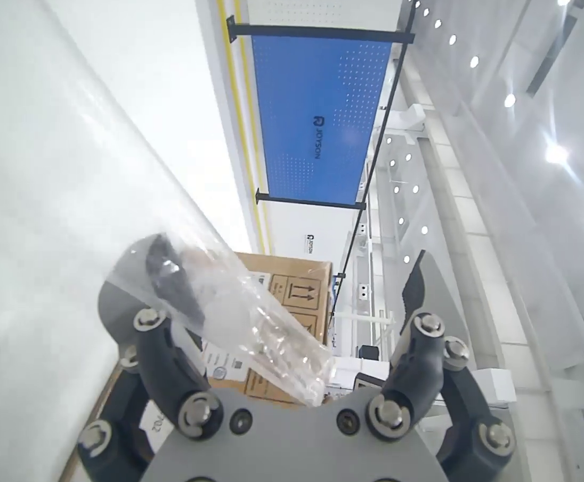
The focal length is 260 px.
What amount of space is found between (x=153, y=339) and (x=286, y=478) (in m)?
0.049

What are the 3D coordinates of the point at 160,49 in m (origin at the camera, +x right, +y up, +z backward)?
(-0.113, 0.163, -0.210)

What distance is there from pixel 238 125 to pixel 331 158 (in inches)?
32.28

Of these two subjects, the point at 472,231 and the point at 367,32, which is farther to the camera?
the point at 472,231

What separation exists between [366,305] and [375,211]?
284.0cm

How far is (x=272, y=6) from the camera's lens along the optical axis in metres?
1.532

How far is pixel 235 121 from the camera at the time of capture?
188.3cm

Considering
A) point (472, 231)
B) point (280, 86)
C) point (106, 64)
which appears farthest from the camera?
point (472, 231)

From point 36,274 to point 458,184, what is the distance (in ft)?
25.798

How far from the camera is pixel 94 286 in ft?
0.583

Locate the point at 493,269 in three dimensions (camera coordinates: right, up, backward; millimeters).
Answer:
(4454, -632, -5414)

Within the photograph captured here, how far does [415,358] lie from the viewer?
0.072 metres

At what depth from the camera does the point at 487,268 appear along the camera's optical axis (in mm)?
5440

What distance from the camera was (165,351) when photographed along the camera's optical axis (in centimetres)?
7.1

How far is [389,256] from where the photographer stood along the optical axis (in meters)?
7.413

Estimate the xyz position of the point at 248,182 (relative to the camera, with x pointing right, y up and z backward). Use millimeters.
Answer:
(-398, 542, -2369)

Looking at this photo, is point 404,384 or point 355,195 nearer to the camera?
point 404,384

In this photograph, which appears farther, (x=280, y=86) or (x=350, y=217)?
(x=350, y=217)

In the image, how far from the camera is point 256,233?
295.0 cm

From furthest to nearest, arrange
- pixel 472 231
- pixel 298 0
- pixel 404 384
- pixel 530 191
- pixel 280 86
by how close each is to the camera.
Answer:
pixel 472 231, pixel 530 191, pixel 280 86, pixel 298 0, pixel 404 384

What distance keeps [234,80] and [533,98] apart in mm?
6095

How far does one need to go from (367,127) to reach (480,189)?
19.048 ft

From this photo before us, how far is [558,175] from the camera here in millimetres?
4230
